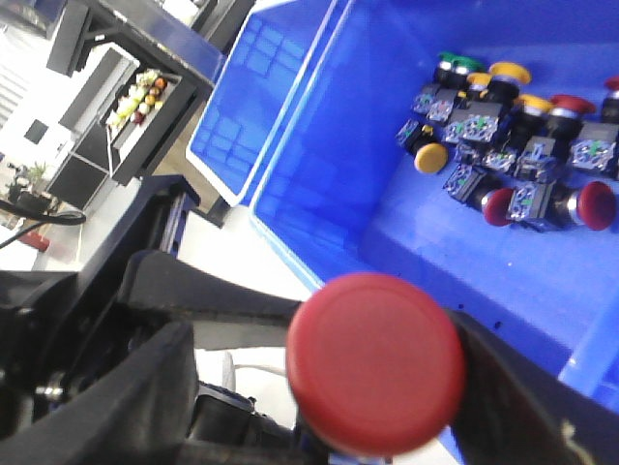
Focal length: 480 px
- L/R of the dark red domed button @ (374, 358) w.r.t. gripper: right
